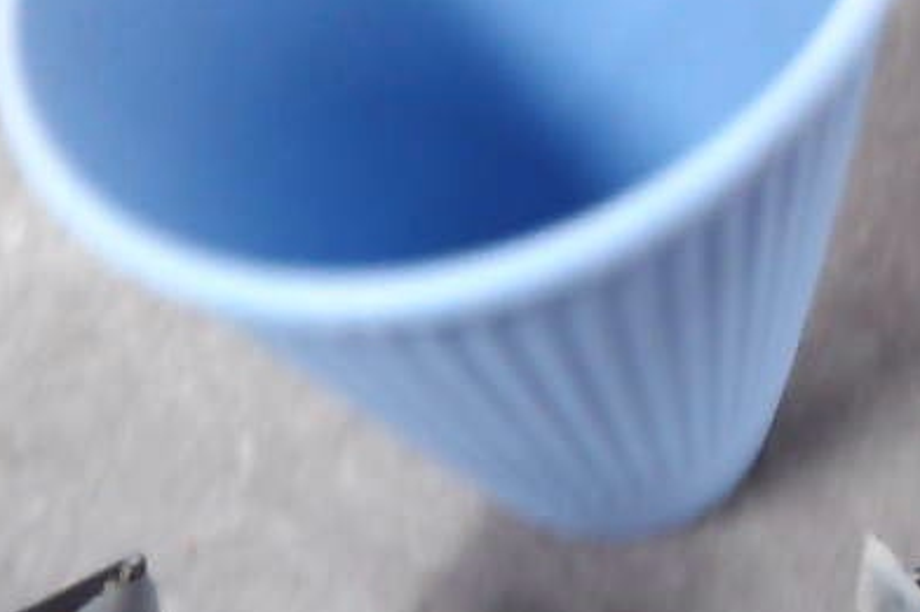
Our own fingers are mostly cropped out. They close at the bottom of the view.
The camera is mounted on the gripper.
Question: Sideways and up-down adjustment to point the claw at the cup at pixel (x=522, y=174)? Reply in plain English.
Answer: In the plane normal to the approach direction, the tool must move to align with the cup at pixel (x=522, y=174) by 0.1 cm right and 4.2 cm up.

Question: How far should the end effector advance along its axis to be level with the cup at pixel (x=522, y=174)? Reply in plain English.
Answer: The axial distance from the jaws to the cup at pixel (x=522, y=174) is 5.6 cm.

